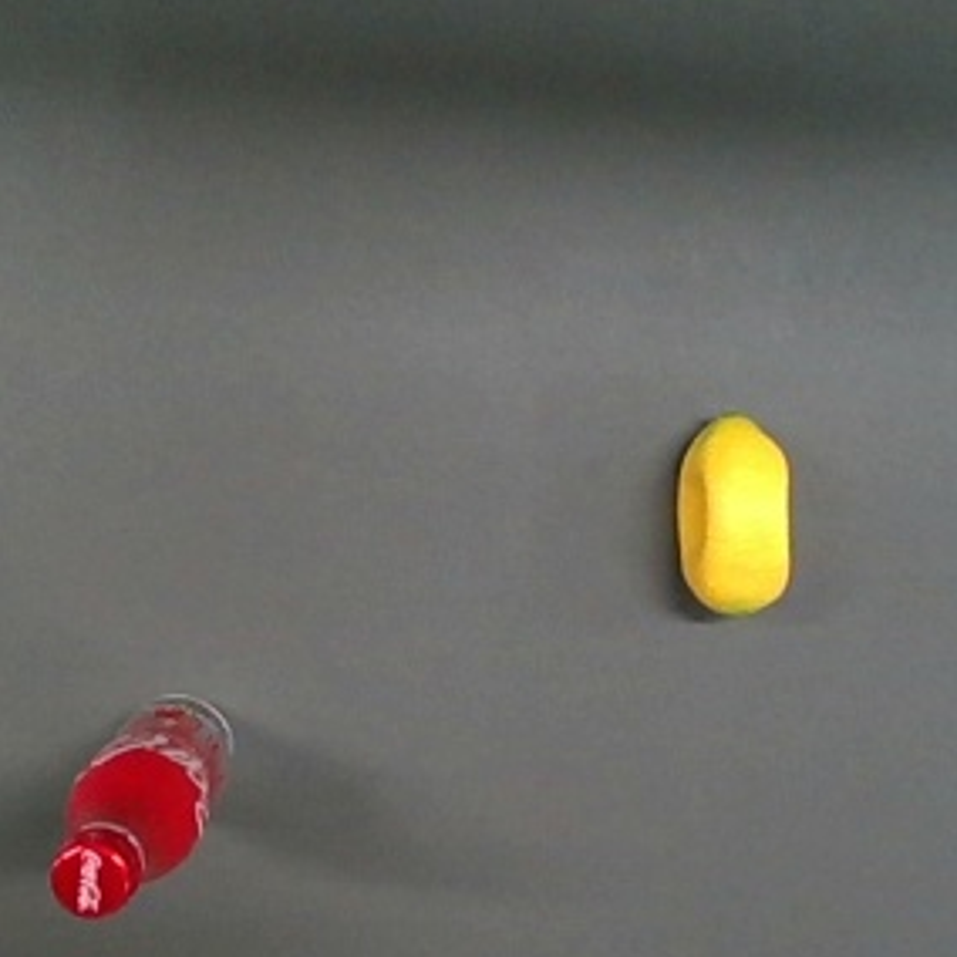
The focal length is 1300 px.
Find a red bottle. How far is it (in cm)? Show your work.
Position in the image: (149, 790)
Opposite edges: (91, 760), (187, 856)
Size in the image = √((187 - 91)² + (856 - 760)²) = 136 px
True size ≈ 5.3 cm
Depth = focal length · true size / size in the image = 1300 · 5.3 / 136 = 50.7 cm
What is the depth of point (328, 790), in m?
0.616
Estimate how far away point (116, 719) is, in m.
0.610
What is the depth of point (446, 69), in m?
0.568
